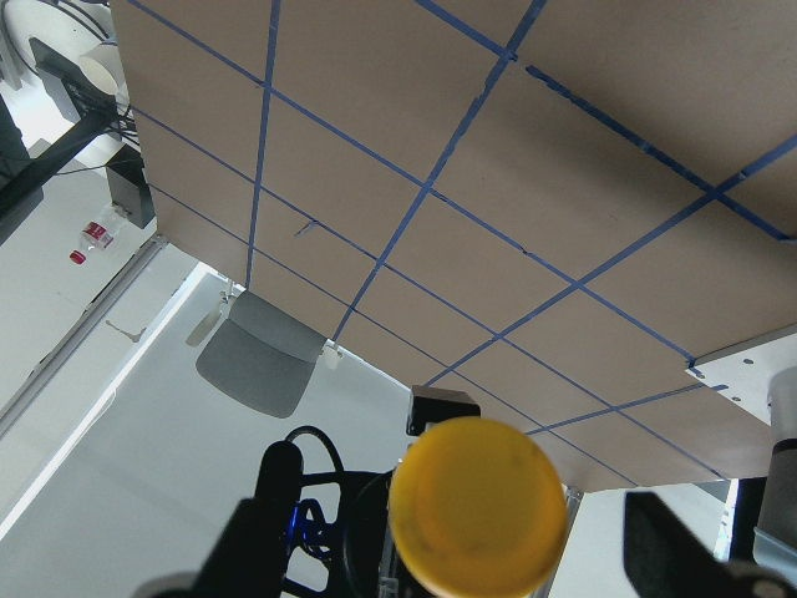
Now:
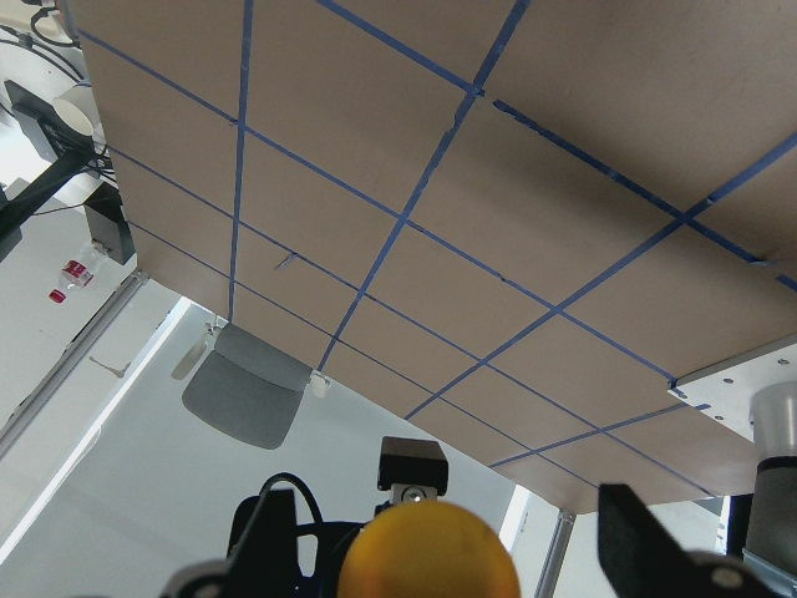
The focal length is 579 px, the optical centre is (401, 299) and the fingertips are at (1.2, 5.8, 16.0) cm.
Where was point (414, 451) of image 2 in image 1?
[444, 397]
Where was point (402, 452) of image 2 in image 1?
[434, 397]
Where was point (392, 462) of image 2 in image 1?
[424, 405]
